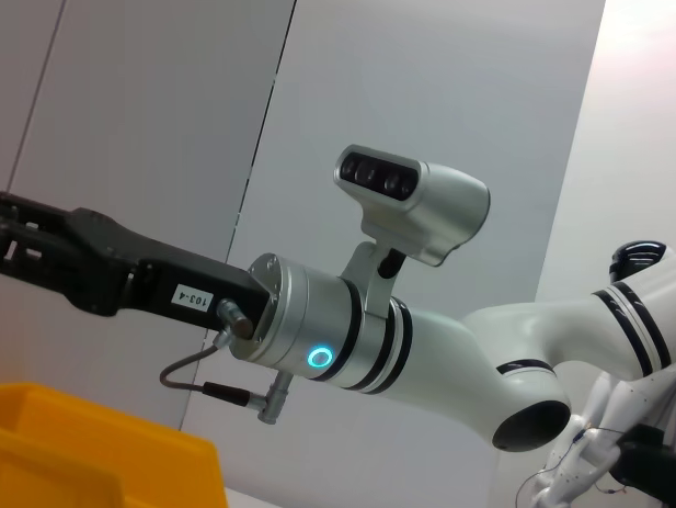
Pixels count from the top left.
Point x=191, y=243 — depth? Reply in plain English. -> The range from the camera to point x=191, y=243 is 803 mm.
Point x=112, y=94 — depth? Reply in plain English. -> The range from the camera to point x=112, y=94 is 610 mm.
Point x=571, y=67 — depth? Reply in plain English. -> The range from the camera to point x=571, y=67 is 843 mm.
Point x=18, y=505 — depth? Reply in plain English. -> The range from the camera to point x=18, y=505 is 421 mm.
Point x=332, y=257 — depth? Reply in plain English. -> The range from the camera to point x=332, y=257 is 871 mm.
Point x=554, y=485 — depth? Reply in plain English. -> The range from the camera to point x=554, y=485 is 1793 mm.
